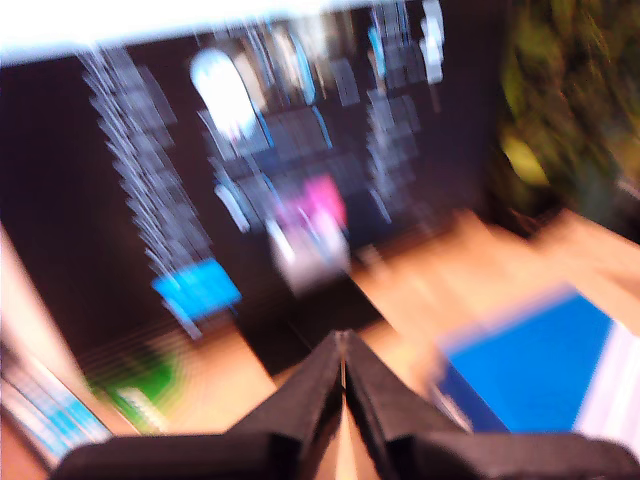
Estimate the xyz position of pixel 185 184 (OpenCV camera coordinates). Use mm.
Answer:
(-135, -60, 420)

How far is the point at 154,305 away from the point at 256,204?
0.14 meters

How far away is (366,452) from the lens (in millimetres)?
94

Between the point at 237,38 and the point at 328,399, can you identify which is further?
the point at 237,38

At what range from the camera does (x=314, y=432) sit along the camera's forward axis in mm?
83

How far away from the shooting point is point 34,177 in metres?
0.36

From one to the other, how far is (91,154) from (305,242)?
22.6cm

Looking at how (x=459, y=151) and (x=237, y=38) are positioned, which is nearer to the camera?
(x=237, y=38)

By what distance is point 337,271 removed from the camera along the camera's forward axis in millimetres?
549

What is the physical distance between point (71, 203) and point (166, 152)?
8.8 centimetres

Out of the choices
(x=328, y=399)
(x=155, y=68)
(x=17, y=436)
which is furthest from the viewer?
(x=17, y=436)

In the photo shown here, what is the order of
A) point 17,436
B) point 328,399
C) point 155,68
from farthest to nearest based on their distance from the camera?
1. point 17,436
2. point 155,68
3. point 328,399

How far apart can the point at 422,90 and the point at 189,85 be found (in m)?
0.25

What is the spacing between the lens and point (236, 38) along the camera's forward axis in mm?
399

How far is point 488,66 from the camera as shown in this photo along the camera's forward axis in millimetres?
529

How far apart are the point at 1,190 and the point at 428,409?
0.40 m

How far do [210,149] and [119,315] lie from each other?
0.18 metres

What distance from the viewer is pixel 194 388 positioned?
516mm

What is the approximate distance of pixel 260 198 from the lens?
460mm

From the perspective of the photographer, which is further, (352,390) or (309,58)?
(309,58)

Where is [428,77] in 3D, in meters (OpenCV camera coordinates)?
(0.106, -0.189, 0.497)

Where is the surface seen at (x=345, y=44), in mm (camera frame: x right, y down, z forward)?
(14, -200, 443)

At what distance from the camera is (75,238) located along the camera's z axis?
1.281 feet
